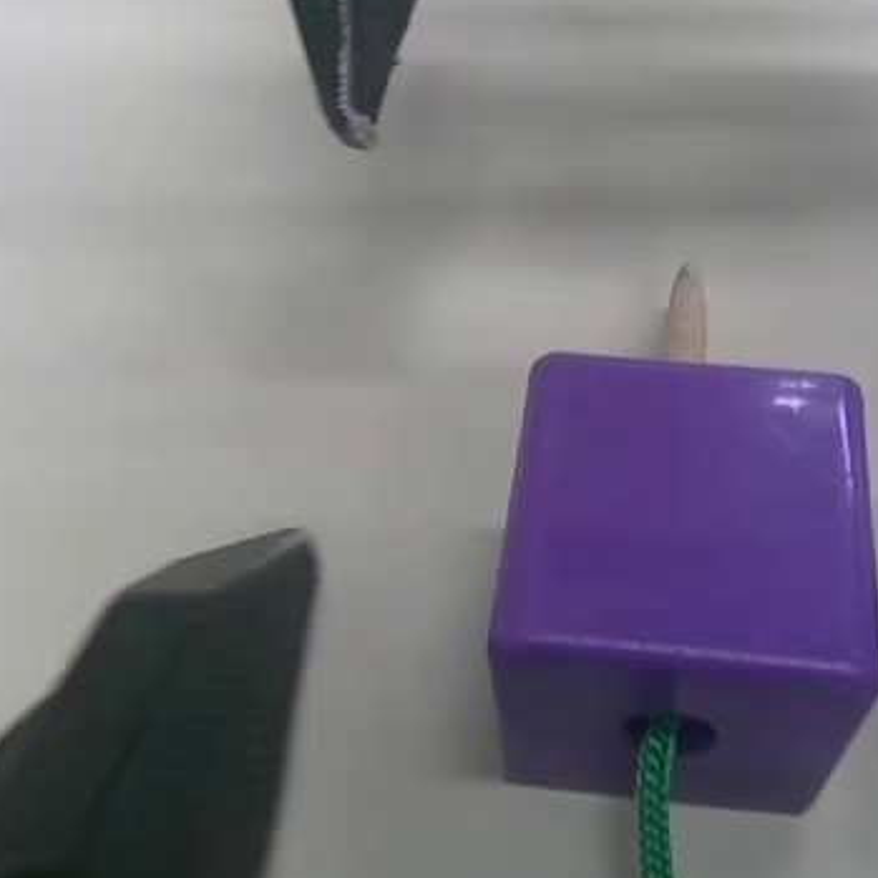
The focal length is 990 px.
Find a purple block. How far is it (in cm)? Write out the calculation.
Location: (685, 574)
Edge pixels: (501, 565), (876, 600)
Apparent size = √((876 - 501)² + (600 - 565)²) = 377 px
Real size ≈ 2.9 cm
Depth = focal length · real size / apparent size = 990 · 2.9 / 377 = 7.6 cm
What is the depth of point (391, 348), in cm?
12.4
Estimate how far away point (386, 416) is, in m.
0.117
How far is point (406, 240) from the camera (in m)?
0.136
